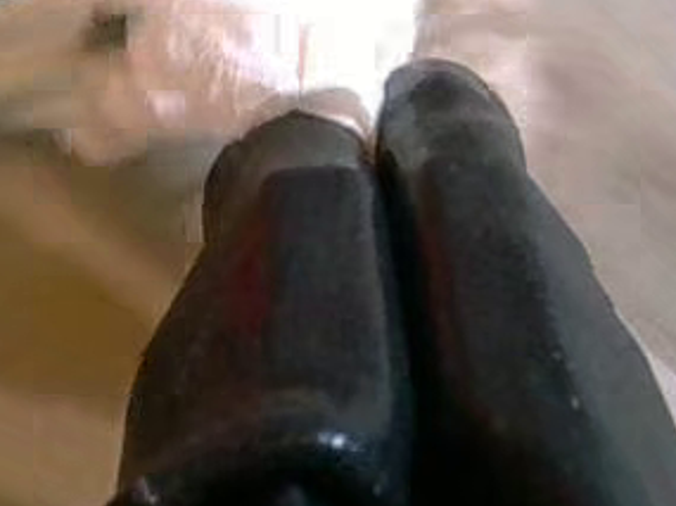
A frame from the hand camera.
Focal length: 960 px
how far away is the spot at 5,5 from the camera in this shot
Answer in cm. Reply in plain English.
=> The spot at 5,5 appears at a camera distance of 11.0 cm.
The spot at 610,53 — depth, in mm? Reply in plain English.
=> The spot at 610,53 is at a depth of 131 mm.
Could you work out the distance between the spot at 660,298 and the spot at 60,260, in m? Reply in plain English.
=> The distance of the spot at 660,298 from the spot at 60,260 is about 0.080 m.
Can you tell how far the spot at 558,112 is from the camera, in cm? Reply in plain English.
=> The spot at 558,112 has a depth from the camera of 13.0 cm.
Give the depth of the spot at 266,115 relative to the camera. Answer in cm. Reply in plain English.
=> Relative to the camera, the spot at 266,115 sits at a depth of 9.9 cm.
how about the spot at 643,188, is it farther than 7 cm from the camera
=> Yep
